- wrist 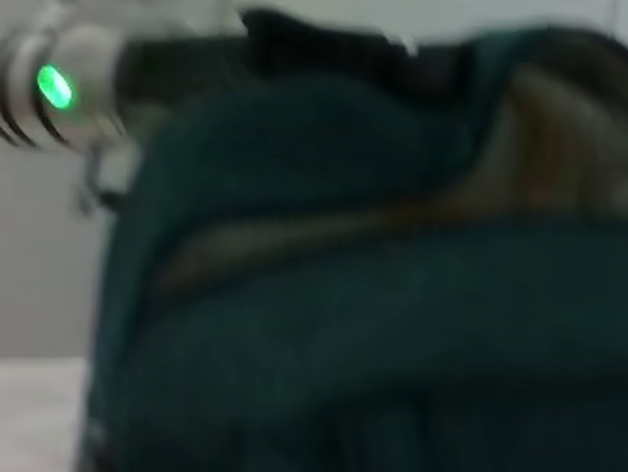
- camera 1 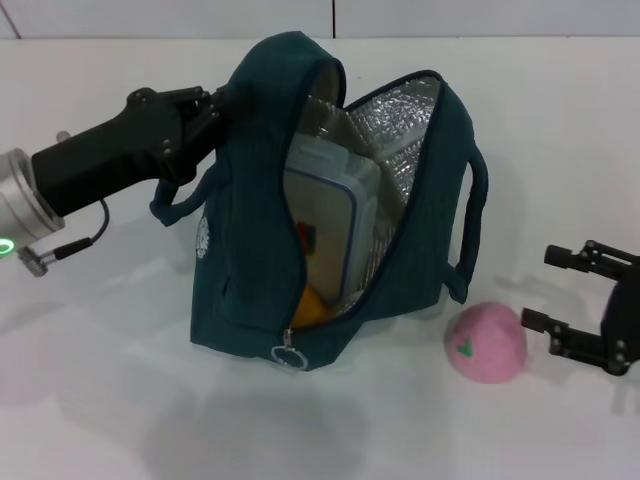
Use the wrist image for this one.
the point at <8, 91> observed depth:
486 millimetres
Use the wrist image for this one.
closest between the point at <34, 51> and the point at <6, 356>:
the point at <34, 51>
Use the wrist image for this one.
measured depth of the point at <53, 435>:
673 millimetres
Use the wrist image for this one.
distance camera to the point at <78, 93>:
467 millimetres
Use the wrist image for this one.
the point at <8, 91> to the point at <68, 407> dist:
291 millimetres
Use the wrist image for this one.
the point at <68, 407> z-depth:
723 millimetres
